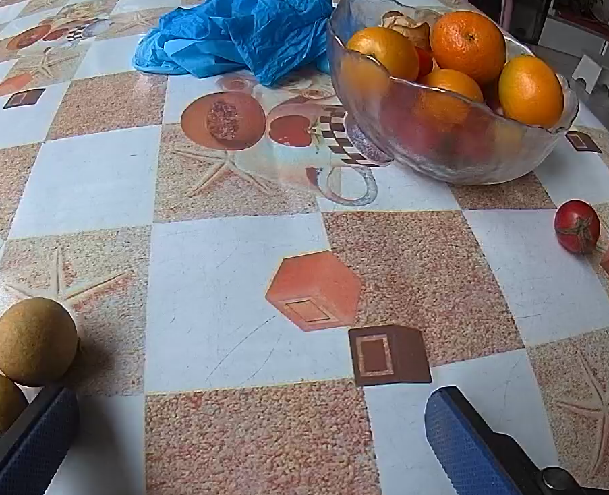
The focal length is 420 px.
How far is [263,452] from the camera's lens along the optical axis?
4.03 inches

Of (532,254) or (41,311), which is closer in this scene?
(41,311)

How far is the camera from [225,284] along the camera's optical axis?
135mm

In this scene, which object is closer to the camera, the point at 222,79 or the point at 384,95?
the point at 384,95

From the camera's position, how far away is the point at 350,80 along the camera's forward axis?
160 millimetres

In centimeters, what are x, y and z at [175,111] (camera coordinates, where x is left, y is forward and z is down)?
(6.4, 19.7, -7.0)

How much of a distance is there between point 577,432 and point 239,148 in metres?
0.179

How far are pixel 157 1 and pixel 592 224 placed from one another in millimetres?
374

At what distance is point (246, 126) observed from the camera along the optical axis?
0.192 metres

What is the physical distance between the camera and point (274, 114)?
0.662ft

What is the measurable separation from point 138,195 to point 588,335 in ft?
0.629

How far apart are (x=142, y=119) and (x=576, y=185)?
233 mm

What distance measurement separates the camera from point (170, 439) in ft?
0.332

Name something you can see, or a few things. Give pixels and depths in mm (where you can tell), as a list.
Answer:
- glass bowl [387,146]
- crumpled blue plastic bag [239,34]: 204 mm

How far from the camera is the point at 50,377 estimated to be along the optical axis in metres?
0.097

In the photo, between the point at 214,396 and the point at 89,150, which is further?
the point at 89,150

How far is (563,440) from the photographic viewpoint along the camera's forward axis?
111mm

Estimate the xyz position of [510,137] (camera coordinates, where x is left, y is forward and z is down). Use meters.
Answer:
(-0.078, 0.139, -0.041)
